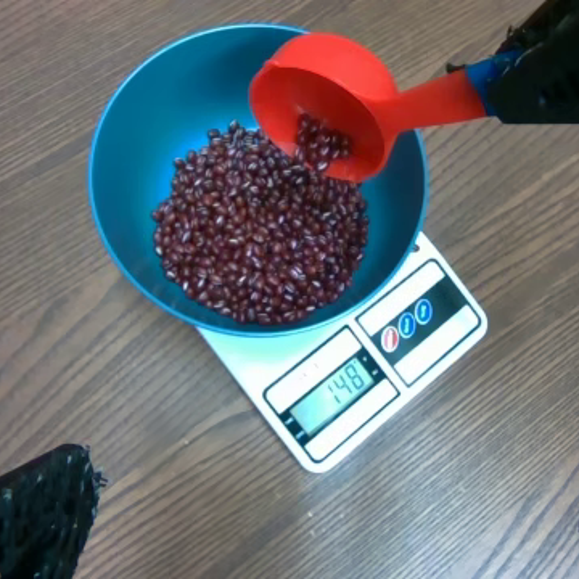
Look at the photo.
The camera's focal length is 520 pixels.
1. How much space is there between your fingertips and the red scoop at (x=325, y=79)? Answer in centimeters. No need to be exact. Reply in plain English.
Distance from the claw tips to the red scoop at (x=325, y=79) is estimated at 16 centimeters.
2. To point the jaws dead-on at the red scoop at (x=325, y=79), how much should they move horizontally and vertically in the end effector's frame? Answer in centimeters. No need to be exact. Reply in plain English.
To center the red scoop at (x=325, y=79) on the tool axis, the gripper moves 1 centimeter left and 6 centimeters up.
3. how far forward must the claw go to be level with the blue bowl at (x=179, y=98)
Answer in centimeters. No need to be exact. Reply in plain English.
Measured along the approach axis, the fingertips are short of the blue bowl at (x=179, y=98) by 24 centimeters.
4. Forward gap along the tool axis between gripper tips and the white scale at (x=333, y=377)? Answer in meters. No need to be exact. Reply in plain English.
In the gripper's forward direction, the gap from the tips to the white scale at (x=333, y=377) measures 0.20 meters.
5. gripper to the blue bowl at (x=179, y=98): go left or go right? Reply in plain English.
With the gripper as reference, the blue bowl at (x=179, y=98) sits to the left.
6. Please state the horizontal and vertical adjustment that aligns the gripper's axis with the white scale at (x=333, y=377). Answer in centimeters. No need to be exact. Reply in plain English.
The alignment correction needed for the white scale at (x=333, y=377) in the gripper frame is 1 centimeter left and 12 centimeters down.
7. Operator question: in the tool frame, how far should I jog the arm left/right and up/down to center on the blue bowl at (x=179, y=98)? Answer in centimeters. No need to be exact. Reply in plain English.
To center the blue bowl at (x=179, y=98) on the tool axis, the gripper moves 10 centimeters left and 4 centimeters up.
